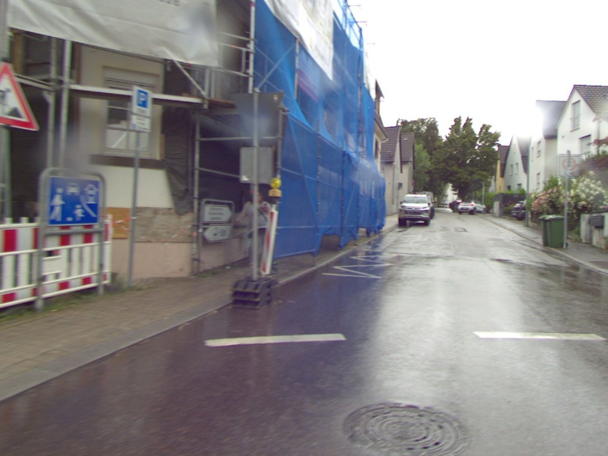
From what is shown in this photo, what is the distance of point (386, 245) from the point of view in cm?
1540

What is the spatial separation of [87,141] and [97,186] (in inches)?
32.2

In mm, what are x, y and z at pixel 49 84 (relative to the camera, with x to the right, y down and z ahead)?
(-3739, -2029, 7329)

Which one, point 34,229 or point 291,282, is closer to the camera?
point 34,229

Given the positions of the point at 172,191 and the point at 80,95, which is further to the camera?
the point at 172,191

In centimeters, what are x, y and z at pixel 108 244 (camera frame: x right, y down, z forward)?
(-329, 26, 850)

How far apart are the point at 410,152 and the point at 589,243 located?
153ft

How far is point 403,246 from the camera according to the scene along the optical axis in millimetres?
15343

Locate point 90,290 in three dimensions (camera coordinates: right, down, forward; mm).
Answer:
(-3052, 849, 7234)

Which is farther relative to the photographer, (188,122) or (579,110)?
(579,110)

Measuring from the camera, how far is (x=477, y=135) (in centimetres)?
6327

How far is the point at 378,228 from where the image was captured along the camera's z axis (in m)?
19.9

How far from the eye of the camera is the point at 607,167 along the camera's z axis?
18.6m

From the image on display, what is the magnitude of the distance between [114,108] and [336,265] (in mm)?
5388

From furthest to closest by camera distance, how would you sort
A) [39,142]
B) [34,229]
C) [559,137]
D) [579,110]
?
1. [559,137]
2. [579,110]
3. [39,142]
4. [34,229]

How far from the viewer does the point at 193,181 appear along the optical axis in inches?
363

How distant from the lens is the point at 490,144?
63.7m

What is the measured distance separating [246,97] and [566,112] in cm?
3918

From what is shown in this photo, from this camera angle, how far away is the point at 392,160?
42.0 m

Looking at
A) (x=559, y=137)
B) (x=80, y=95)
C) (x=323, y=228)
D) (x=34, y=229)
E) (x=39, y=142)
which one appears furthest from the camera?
(x=559, y=137)

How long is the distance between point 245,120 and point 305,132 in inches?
107

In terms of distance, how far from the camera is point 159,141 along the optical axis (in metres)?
8.88

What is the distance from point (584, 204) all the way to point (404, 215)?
454 inches
